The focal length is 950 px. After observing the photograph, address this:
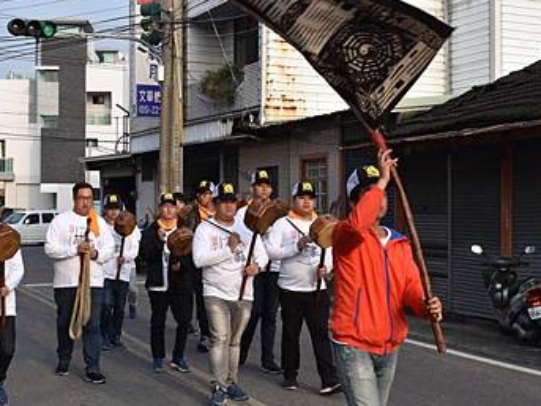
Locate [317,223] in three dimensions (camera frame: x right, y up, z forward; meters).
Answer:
(0.43, -0.19, 8.68)

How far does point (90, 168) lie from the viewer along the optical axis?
39030mm

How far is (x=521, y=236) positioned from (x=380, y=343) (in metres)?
9.78

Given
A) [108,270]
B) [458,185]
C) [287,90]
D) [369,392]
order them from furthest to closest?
[287,90] > [458,185] > [108,270] > [369,392]

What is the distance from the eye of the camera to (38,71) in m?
65.2

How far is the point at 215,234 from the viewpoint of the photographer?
336 inches

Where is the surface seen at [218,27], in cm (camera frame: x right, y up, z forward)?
(-151, 508, 2760)

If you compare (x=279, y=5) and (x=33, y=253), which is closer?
(x=279, y=5)

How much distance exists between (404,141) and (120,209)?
547 centimetres

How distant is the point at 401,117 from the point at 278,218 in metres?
9.50

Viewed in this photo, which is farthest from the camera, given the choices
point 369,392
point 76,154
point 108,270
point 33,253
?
point 76,154

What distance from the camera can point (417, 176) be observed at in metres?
17.1

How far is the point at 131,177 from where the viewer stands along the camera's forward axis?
121 feet

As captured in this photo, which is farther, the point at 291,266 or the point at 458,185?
the point at 458,185

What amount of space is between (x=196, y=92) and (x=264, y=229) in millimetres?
18732

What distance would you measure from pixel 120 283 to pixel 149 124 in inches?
808

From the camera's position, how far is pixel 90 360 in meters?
9.54

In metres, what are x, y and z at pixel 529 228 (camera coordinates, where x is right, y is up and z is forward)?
(3.81, -0.37, 14.13)

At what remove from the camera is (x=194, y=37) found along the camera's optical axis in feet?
91.1

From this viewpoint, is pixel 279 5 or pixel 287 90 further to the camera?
pixel 287 90

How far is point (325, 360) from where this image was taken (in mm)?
8809

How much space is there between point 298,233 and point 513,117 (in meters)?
5.60

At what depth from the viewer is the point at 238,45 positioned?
26819 mm
